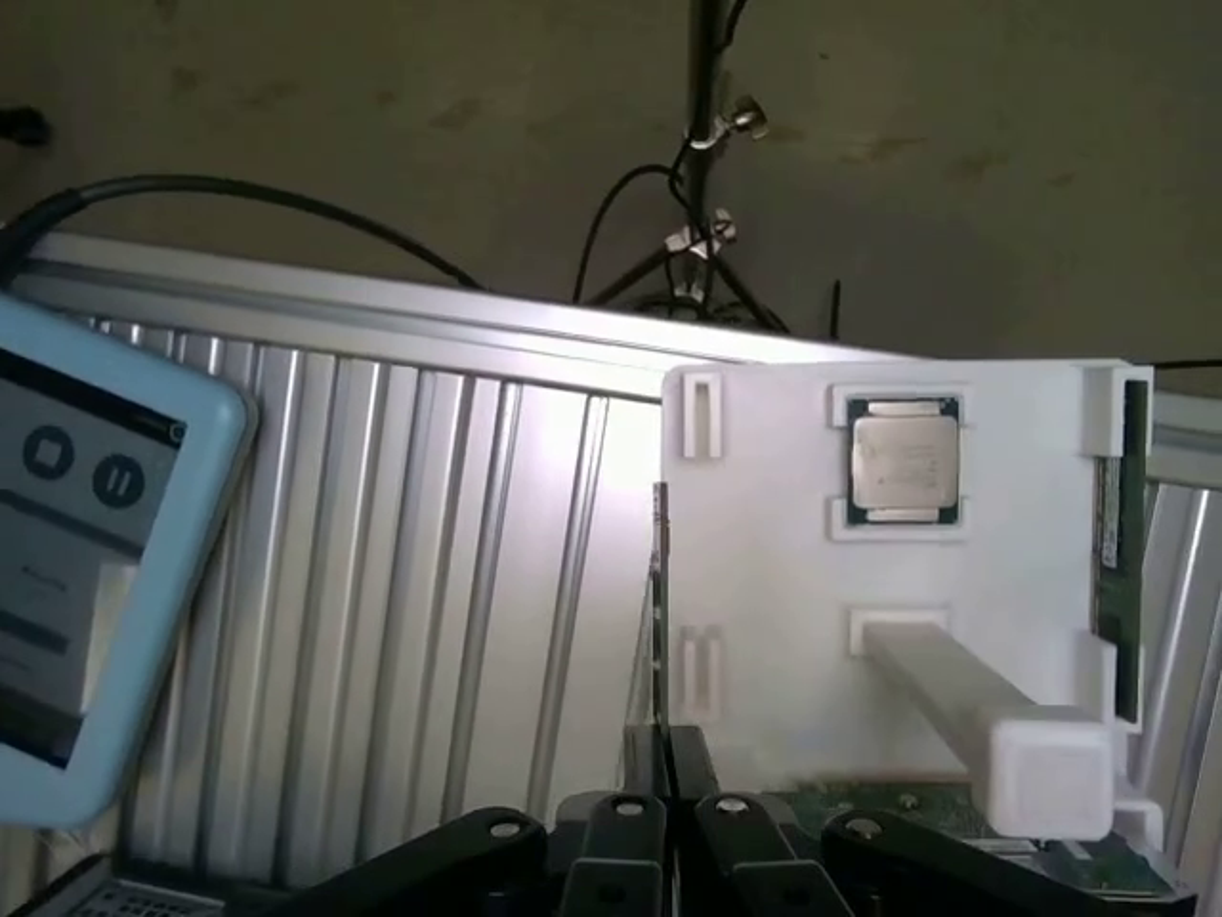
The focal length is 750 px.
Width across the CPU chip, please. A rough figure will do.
4 centimeters
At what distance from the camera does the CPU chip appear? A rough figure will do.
31 centimeters
